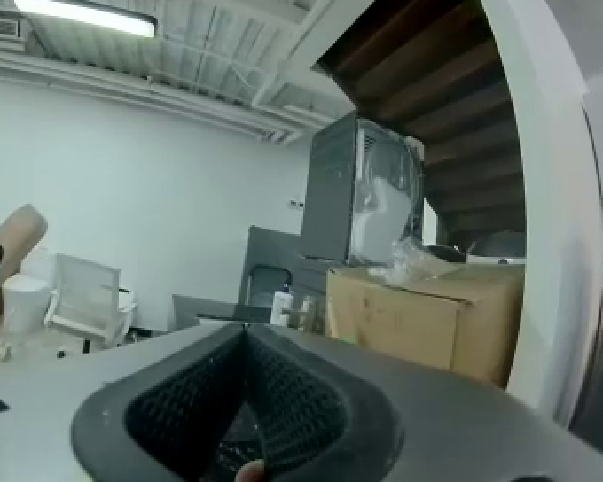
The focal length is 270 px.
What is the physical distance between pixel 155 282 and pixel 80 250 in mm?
866

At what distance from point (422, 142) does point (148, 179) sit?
8.461ft

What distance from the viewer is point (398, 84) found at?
5.932ft

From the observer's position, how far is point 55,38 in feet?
5.051

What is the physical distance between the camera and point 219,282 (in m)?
2.882

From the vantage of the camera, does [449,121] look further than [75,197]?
No

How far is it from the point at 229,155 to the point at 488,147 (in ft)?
8.277

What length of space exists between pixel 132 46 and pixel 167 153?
120.8 centimetres

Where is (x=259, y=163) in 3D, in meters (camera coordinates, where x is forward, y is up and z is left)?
(3.113, 0.929, 0.487)

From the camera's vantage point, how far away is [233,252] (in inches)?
116.53

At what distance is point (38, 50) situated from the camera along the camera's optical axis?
5.021ft

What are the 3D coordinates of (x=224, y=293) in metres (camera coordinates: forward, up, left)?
(2.908, -0.599, 0.838)

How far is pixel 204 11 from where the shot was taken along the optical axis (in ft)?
5.022

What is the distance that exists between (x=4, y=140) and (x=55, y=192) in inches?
36.21

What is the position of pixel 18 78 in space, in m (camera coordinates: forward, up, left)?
(1.571, 1.710, 3.059)

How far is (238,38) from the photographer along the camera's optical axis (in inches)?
72.75

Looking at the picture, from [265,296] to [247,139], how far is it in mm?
1870

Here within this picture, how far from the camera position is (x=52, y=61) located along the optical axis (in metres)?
1.526

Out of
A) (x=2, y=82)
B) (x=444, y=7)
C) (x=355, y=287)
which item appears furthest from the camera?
(x=2, y=82)

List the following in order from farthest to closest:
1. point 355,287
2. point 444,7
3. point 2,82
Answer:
point 2,82 → point 444,7 → point 355,287

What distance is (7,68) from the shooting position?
1.455 metres

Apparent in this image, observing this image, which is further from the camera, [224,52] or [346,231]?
[224,52]

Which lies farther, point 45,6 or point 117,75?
point 117,75
